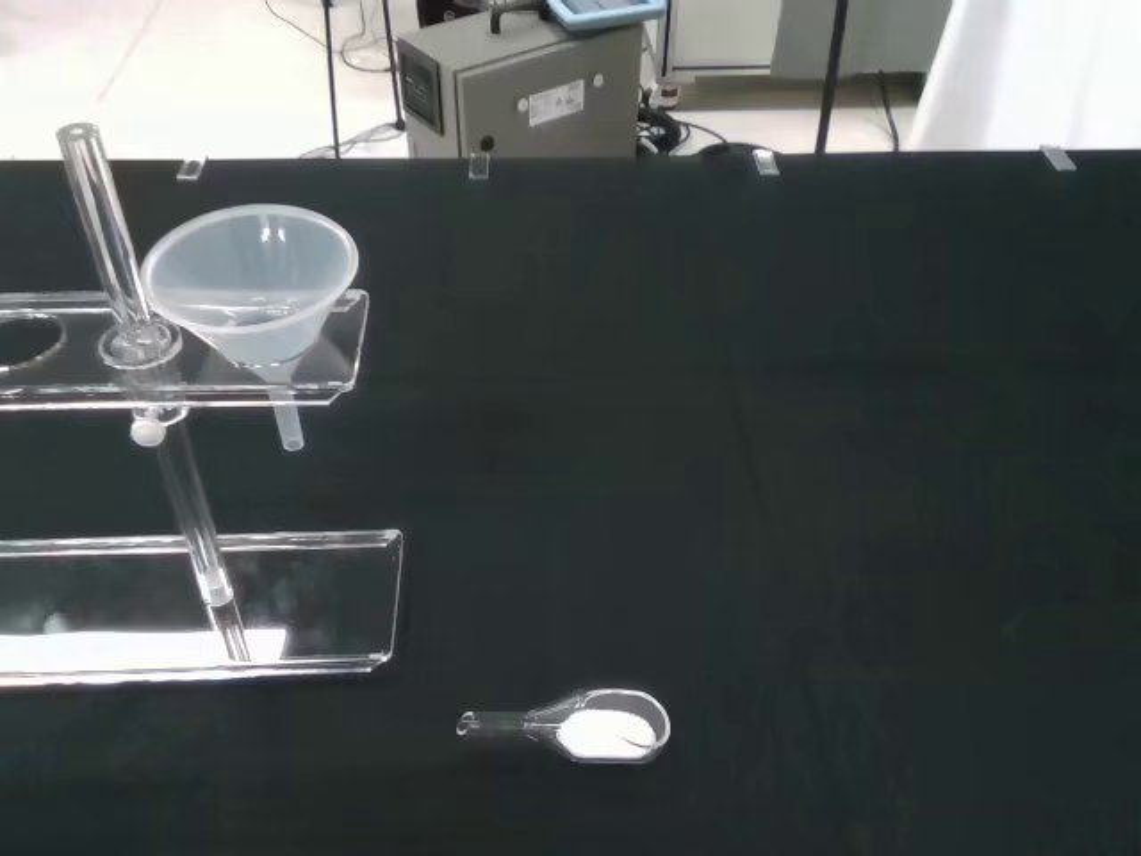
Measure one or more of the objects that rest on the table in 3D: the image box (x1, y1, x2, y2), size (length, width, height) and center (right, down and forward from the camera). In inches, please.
clear scoop: [456, 688, 670, 763]; [4.1, 1.2, 0.6]; [-0.2, 5.9, 21.6] in

